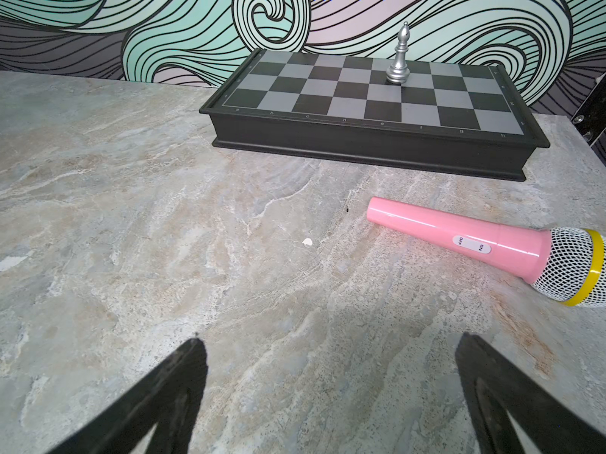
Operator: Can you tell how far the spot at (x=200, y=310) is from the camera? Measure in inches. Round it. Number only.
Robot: 8
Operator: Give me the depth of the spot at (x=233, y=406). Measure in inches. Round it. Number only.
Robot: 6
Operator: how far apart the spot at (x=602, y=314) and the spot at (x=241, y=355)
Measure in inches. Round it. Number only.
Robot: 10
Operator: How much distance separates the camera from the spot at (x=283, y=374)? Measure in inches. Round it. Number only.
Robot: 7
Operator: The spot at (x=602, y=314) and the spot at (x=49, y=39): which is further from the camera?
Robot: spot at (x=49, y=39)
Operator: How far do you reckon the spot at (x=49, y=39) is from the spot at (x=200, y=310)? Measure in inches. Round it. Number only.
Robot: 22
